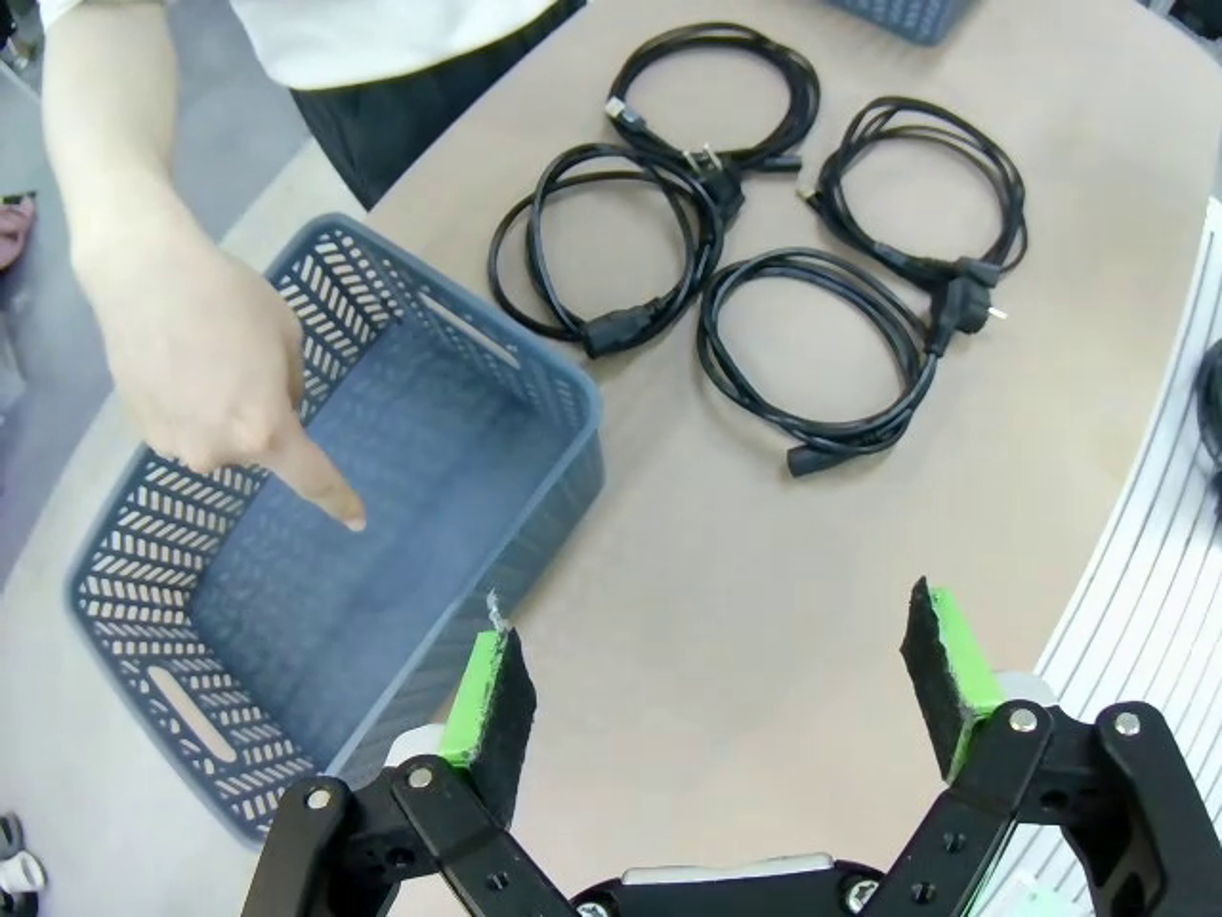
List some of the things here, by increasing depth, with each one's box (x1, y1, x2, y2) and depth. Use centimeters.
1. coiled black power cable: [697, 248, 939, 478], 41.1 cm
2. coiled black power cable: [806, 97, 1027, 334], 41.5 cm
3. blue plastic basket: [69, 216, 603, 841], 44.0 cm
4. coiled black power cable: [487, 143, 726, 357], 46.2 cm
5. coiled black power cable: [605, 21, 821, 174], 48.1 cm

